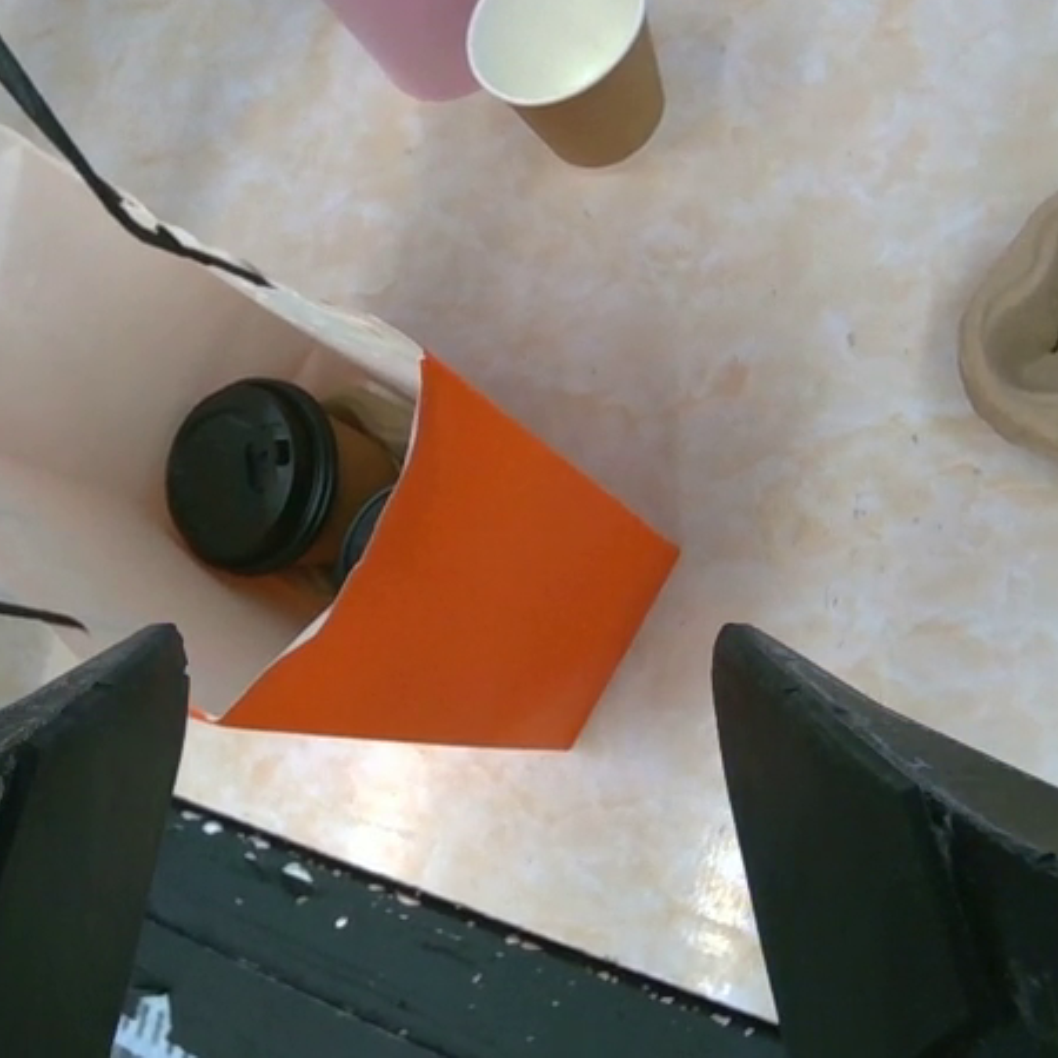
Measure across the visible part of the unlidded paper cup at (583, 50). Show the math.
Actual size ≈ 8.5 cm
Edges: (472, 69), (649, 40)
Size in the image = √((649 - 472)² + (69 - 40)²) = 179 px
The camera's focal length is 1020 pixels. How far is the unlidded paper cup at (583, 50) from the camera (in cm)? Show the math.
Distance from the camera = focal length × actual size / size in the image = 1020 × 8.5 / 179 = 48.4 cm
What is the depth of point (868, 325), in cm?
47.4
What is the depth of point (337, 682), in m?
0.28
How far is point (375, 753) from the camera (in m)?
0.53
